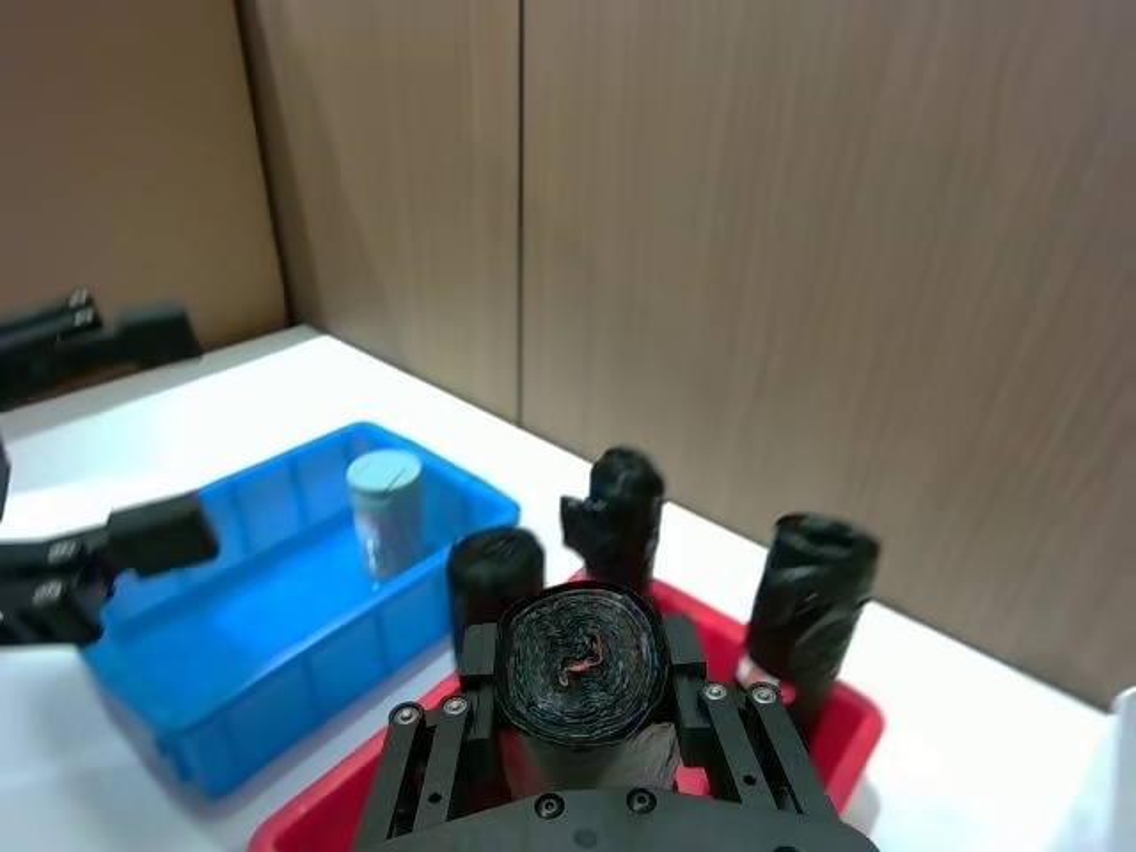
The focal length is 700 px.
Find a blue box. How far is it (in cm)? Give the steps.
Pixel: (235, 652)
Edge pixels: (126, 705), (455, 467)
Span in the image = sqrt((455 - 126)^2 + (705 - 467)^2) = 406 px
Real span ≈ 23.7 cm
Depth = focal length * real span / span in the image = 700 * 23.7 / 406 = 40.9 cm
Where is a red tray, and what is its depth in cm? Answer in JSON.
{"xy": [316, 820], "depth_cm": 28.6}
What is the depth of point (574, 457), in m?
0.65
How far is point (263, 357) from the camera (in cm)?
80.1
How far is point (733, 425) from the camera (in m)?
0.53
